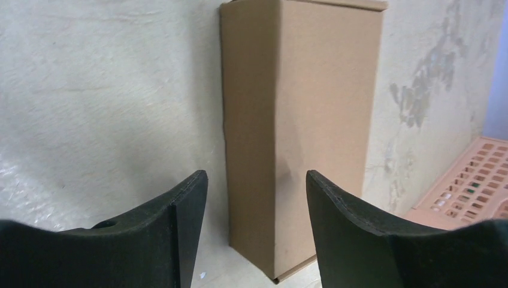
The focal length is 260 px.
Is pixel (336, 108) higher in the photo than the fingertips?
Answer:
Yes.
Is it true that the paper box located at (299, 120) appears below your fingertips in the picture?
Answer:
No.
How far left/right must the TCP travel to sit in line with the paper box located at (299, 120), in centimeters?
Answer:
2.5 cm right to line up with the paper box located at (299, 120).
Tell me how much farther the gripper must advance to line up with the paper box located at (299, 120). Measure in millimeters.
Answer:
24 mm forward.
